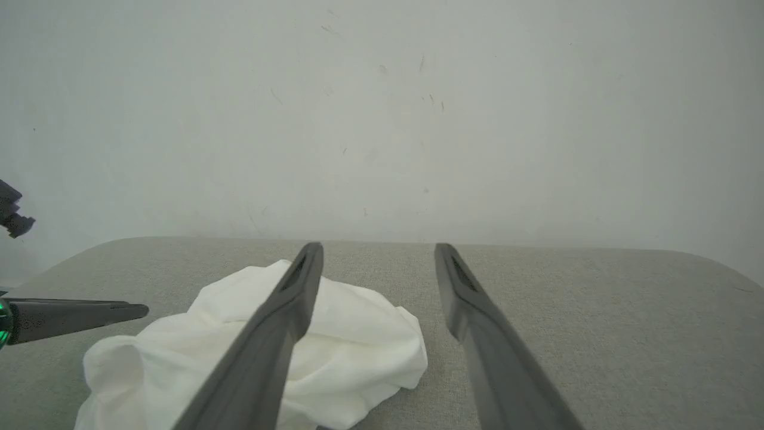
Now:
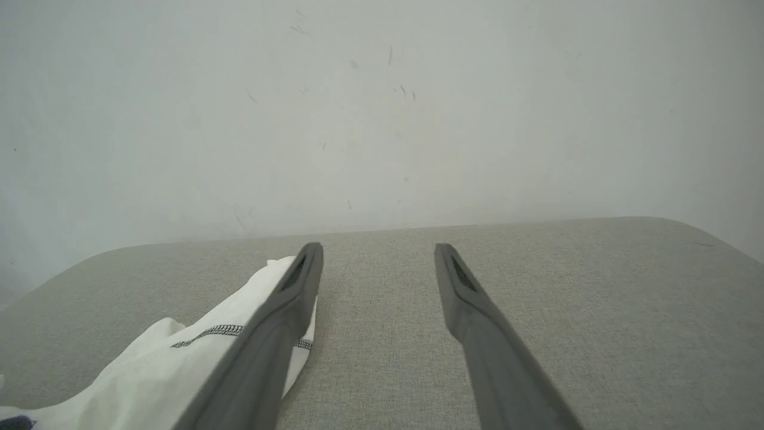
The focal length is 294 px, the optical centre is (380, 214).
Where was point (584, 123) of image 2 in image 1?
[619, 147]
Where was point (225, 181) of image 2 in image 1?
[241, 179]
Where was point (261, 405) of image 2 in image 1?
on the gripper
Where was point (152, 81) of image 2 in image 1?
[176, 72]
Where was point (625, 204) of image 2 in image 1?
[654, 235]
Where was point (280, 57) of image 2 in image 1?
[308, 57]
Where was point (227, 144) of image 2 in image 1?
[246, 142]
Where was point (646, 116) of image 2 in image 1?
[685, 144]
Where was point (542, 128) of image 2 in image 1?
[574, 149]
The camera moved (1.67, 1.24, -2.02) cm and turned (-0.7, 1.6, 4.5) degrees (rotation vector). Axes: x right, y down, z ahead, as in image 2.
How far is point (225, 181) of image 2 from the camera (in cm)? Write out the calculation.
Match in image 1: (241, 179)
Lens distortion: small
Corrected for the turn = (241, 179) rotated by (0.7, -1.6, -4.5) degrees = (228, 186)
Disparity in y = 186 - 181 = 5 px, too small to triangulate
Depth by eye ≈ 63.8 cm
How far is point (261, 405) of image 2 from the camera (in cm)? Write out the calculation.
Match in image 1: it moves with the camera, so can't triangulate
Depth by eye ≈ 6.1 cm
